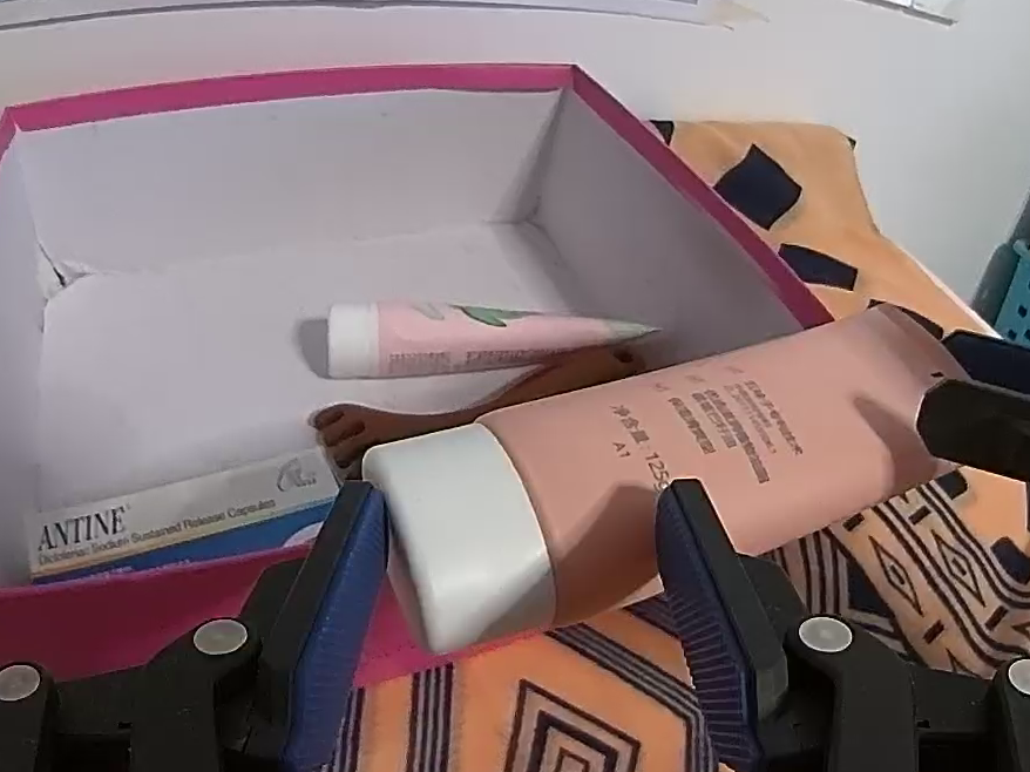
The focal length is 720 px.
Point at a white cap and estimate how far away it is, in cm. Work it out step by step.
Location: (473, 575)
Edge pixels: (394, 555), (535, 515)
Size in pixels = √((535 - 394)² + (555 - 515)²) = 147 px
True size ≈ 2.5 cm
Distance = focal length · true size / size in pixels = 720 · 2.5 / 147 = 12.2 cm
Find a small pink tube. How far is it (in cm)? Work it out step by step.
Location: (368, 337)
Edge pixels: (328, 341), (655, 332)
Size in pixels = √((655 - 328)² + (341 - 332)²) = 327 px
True size ≈ 14.6 cm
Distance = focal length · true size / size in pixels = 720 · 14.6 / 327 = 32.1 cm
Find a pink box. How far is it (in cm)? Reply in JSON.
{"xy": [154, 257], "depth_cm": 34.0}
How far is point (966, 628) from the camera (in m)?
0.263
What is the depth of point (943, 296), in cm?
47.7
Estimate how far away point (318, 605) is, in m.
0.084
